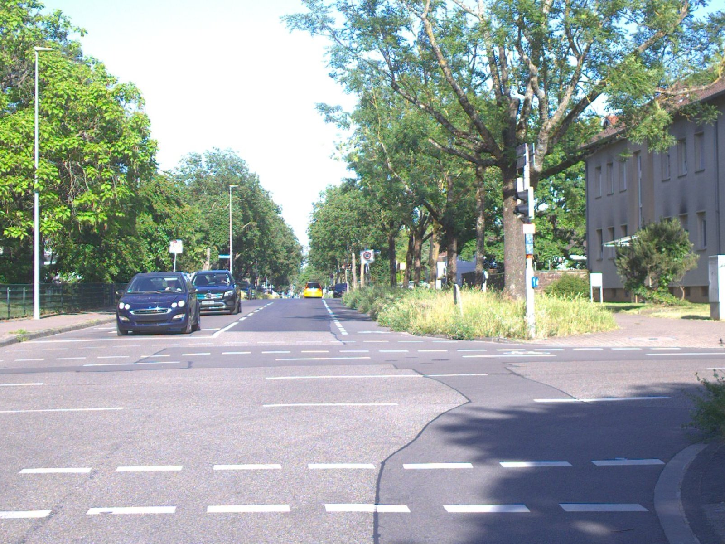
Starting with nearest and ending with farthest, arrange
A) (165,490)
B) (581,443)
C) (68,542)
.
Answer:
(68,542) < (165,490) < (581,443)

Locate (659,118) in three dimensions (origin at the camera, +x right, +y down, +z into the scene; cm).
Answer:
(647, -333, 3397)

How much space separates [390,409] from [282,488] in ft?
19.6

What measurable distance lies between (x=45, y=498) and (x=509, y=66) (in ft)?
93.5

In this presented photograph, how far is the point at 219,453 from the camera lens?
40.7 ft

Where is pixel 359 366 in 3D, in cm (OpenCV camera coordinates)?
(-5, 137, 2253)

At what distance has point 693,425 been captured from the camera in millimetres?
14163

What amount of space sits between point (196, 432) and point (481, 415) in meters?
3.00

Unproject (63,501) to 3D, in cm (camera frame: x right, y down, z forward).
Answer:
(-193, 147, 997)

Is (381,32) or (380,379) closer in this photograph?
(380,379)

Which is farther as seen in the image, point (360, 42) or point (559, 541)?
point (360, 42)

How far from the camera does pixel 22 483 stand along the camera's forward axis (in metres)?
10.8

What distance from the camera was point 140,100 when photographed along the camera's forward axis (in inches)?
2002

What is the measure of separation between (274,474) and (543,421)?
4.19 meters

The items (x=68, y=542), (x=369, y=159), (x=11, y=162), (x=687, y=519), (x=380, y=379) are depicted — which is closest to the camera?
(x=68, y=542)

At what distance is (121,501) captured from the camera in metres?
9.89

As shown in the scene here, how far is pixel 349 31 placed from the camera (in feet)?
121

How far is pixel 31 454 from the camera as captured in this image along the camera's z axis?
40.9 feet

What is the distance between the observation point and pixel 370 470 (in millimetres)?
11357

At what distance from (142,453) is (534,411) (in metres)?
4.89

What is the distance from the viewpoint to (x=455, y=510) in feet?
31.6

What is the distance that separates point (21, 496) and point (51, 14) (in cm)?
4630

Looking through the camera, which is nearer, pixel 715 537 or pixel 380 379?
pixel 715 537
